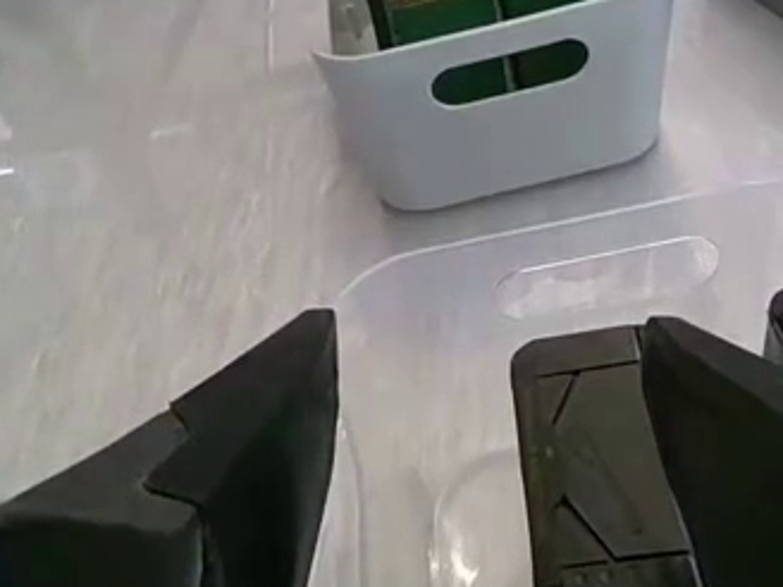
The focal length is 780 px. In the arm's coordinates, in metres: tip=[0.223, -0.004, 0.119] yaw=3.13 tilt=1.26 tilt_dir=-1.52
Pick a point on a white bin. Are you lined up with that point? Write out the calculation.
White bin: pixel (442, 156)
Where the gripper would land, going straight down: (530, 519)
Offset right in the image ≈ -0.019 m
Offset up in the image ≈ 0.182 m
Image right, in the arm's axes = (cos(yaw), sin(yaw)) = (cos(3.13), sin(3.13)) = (-1.000, 0.012)
Image up, in the arm's axes = (-sin(yaw), cos(yaw)) = (-0.012, -1.000)
Move = offset right × image right + offset up × image up = -0.019 × (-1.000, 0.012) + 0.182 × (-0.012, -1.000) = (0.017, -0.182) m
Target = tip + move = (0.223, -0.004) + (0.017, -0.182) = (0.240, -0.186) m
Distance to move = √(0.017² + (-0.182)²) = 0.183 m
Lined up (within 0.02 m)? 0.183 ≥ 0.02, so no
